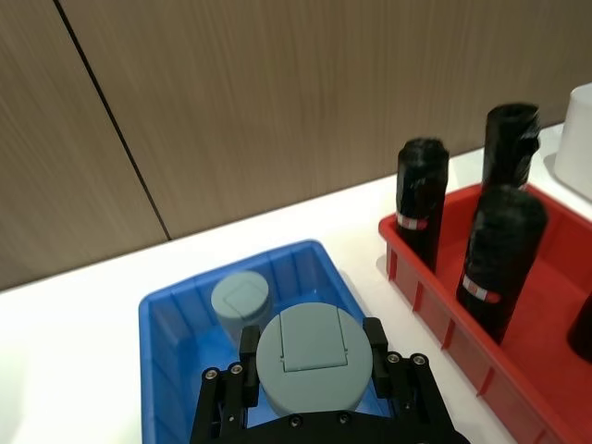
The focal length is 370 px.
[request] In three-dimensional space, how far apart are the spot at <49, 242> and the spot at <125, 28>? Use a full sentence.
[reply] The distance of the spot at <49, 242> from the spot at <125, 28> is about 26.3cm.
[request] How far is the spot at <515, 388> from me, looking through this camera? Use a full sentence.
[reply] From where the picture was taken, the spot at <515, 388> is about 23.5cm away.
[request] Quick one: depth of the spot at <413, 255>? Use a full sentence.
[reply] The distance between the lens and the spot at <413, 255> is 33.1cm.
[request] The spot at <346, 123> — depth? Use a full sentence.
[reply] The depth of the spot at <346, 123> is 48.0cm.
[request] How far off is the spot at <125, 28> from whoever took this picture? Use a full sentence.
[reply] Measured from the camera, the spot at <125, 28> is 33.9cm away.
[request] Which is the more faraway one, the spot at <92, 173> or the spot at <248, 248>? Use a full sentence.
[reply] Of the spot at <92, 173> and the spot at <248, 248>, the one sitting further away is the spot at <248, 248>.
[request] How far into the scene is the spot at <49, 242>, counting from the camera? Use a full sentence.
[reply] The distance from the camera to the spot at <49, 242> is 42.9cm.
